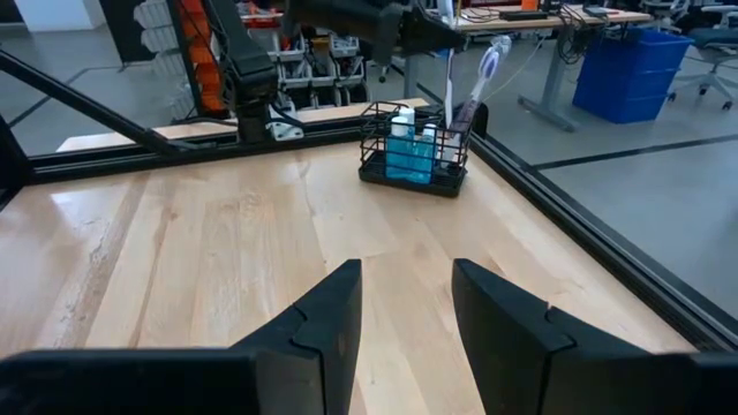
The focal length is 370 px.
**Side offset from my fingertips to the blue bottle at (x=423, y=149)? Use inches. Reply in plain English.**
Maybe 2.5 inches to the right.

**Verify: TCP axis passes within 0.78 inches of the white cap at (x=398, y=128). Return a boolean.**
False

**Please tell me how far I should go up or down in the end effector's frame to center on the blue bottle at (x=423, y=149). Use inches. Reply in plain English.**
It's 1.9 inches down.

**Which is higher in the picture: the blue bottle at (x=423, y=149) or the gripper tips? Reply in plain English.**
In the picture, the blue bottle at (x=423, y=149) appears higher than the gripper tips.

